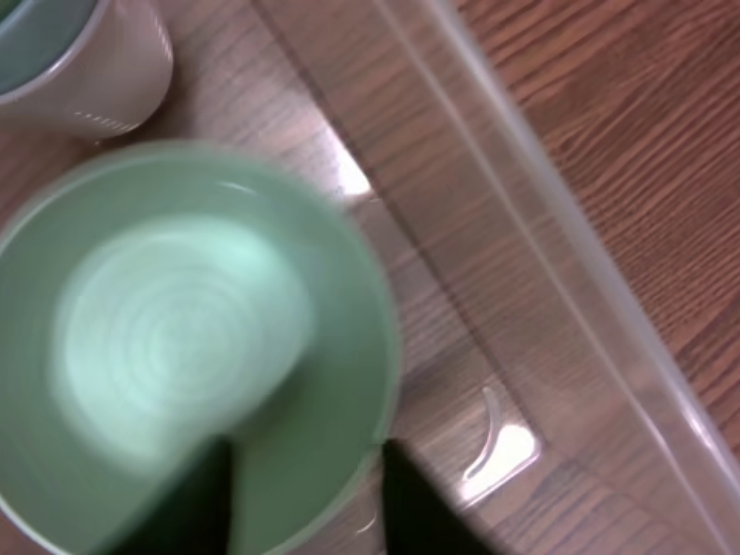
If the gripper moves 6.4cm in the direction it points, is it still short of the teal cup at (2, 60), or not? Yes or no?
no
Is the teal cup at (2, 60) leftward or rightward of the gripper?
left
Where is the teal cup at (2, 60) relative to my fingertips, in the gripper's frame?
left: 5.8cm, up: 6.8cm, forward: 3.3cm
